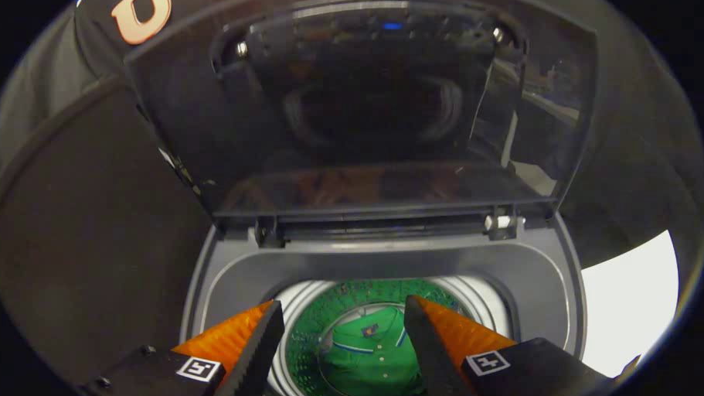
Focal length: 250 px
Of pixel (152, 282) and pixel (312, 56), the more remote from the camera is pixel (152, 282).
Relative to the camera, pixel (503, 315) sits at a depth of 230 mm.
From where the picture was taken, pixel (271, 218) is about 297 mm away.
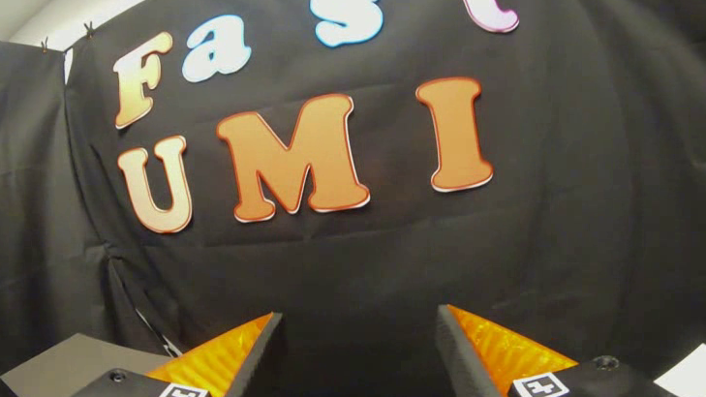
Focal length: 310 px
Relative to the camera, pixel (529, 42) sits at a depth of 673 mm.
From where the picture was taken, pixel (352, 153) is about 783 mm away.
